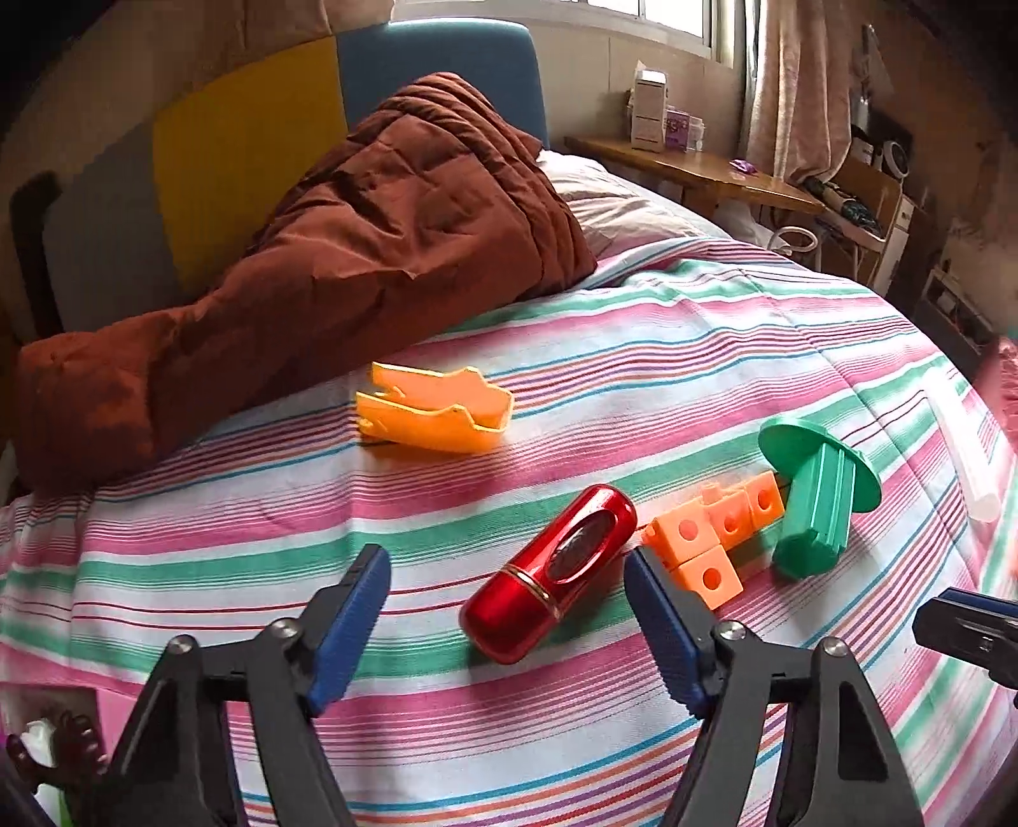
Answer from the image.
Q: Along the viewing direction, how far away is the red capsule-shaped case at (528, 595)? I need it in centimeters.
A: 11.0 cm.
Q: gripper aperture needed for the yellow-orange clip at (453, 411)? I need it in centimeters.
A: 3.3 cm.
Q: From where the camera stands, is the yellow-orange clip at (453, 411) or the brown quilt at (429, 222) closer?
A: The yellow-orange clip.
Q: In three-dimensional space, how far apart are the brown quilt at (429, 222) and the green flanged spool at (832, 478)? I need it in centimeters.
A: 26.1 cm.
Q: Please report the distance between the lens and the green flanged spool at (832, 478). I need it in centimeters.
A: 11.8 cm.
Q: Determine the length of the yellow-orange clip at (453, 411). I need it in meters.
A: 0.067 m.
